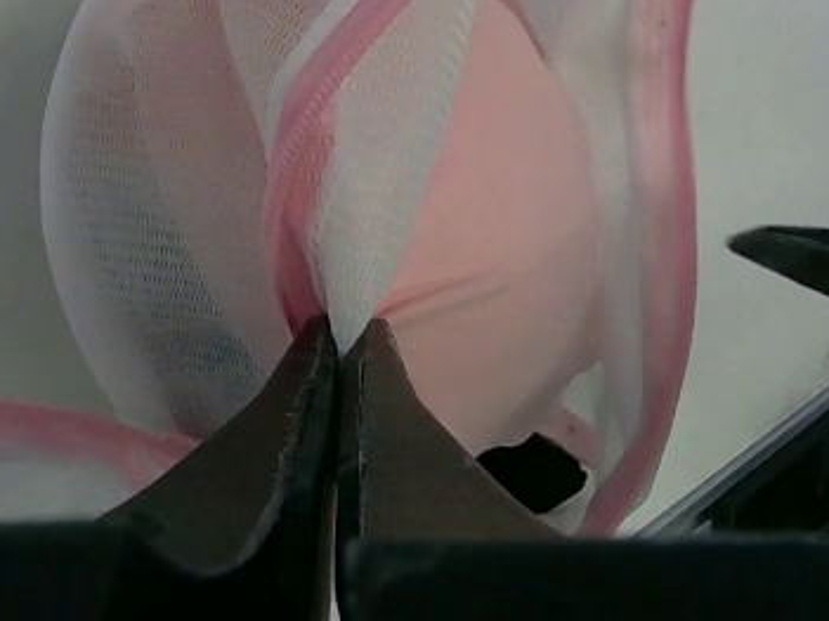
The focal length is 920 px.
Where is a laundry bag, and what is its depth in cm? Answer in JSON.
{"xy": [362, 86], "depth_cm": 13.2}
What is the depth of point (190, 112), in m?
0.16
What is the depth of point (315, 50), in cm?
12.6
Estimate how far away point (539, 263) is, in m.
0.18
